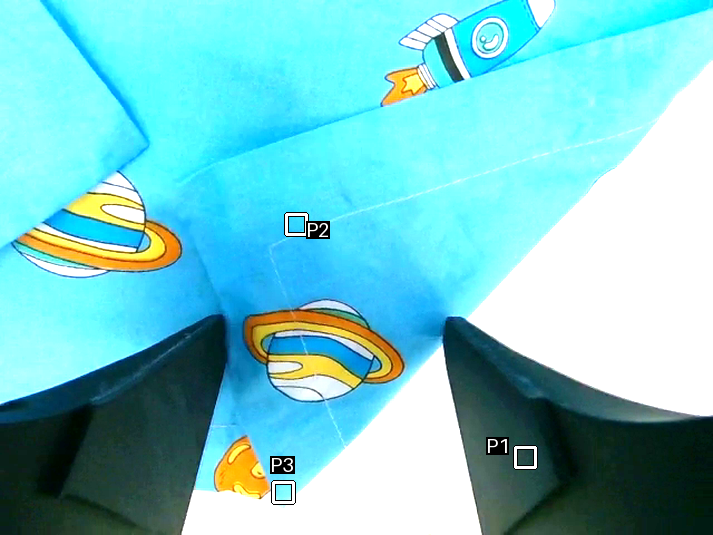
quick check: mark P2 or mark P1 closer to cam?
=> mark P1
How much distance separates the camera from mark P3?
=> about 0.175 meters
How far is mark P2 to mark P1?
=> about 0.093 meters
